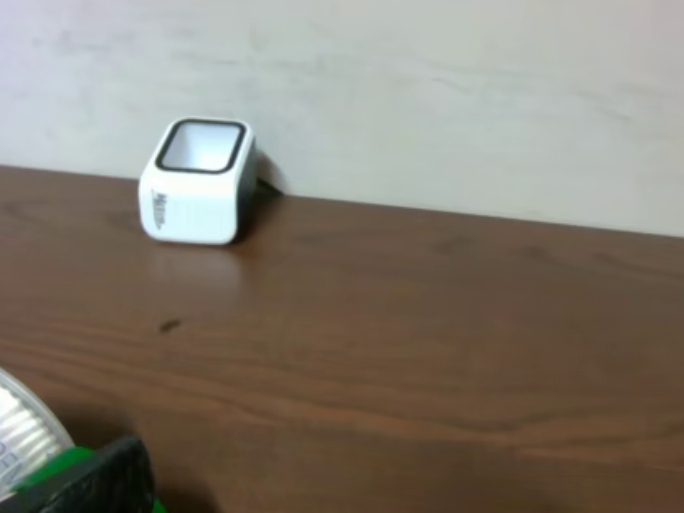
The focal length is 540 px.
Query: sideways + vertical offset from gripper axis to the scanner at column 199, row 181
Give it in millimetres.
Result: Left: 195 millimetres, down: 43 millimetres
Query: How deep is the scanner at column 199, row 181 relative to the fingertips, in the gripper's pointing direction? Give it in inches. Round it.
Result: 16 inches
